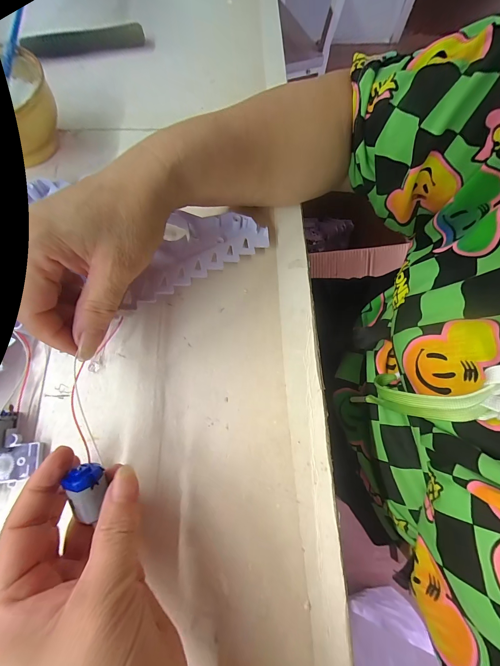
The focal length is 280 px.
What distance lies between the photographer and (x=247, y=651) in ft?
0.54

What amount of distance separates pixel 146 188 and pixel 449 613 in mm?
330

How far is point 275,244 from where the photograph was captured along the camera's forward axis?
0.25m

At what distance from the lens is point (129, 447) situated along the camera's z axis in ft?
0.65

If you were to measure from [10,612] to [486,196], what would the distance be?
334mm

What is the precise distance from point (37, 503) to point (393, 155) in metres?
0.32

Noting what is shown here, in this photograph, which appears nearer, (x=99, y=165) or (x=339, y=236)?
(x=99, y=165)

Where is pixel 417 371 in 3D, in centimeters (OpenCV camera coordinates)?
(12.5, 2.9, 21.1)

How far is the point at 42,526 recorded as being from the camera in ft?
0.46

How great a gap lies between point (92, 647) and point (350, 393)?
26.1cm

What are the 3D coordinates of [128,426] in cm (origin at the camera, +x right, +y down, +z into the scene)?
(-8.7, 6.7, 20.2)

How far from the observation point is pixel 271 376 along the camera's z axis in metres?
0.22

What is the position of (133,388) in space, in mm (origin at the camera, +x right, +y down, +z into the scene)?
(-86, 41, 210)

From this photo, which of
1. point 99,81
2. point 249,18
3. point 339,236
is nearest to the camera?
point 99,81

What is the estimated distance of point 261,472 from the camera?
0.635ft

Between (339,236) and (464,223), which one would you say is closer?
(464,223)

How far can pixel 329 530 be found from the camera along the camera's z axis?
0.18 metres

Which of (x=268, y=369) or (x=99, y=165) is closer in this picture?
(x=268, y=369)

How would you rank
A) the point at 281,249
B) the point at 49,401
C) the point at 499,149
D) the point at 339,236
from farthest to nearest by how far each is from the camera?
the point at 339,236 → the point at 281,249 → the point at 49,401 → the point at 499,149

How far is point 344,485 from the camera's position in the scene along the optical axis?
34.8 cm

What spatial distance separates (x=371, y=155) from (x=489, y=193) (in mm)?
94

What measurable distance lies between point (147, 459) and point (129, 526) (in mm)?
57

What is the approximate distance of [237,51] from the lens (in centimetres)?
50.9
